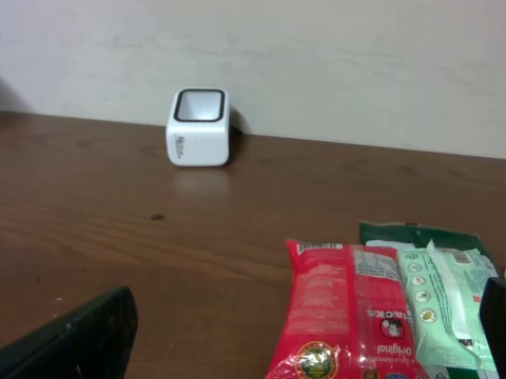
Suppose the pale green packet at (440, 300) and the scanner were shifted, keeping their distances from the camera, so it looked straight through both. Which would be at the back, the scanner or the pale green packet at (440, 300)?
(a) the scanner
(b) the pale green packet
a
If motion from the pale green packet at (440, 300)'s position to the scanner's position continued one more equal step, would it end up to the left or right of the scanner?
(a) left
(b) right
a
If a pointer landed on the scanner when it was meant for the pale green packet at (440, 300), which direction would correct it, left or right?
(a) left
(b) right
b
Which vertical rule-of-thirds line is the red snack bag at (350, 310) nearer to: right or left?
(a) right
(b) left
a
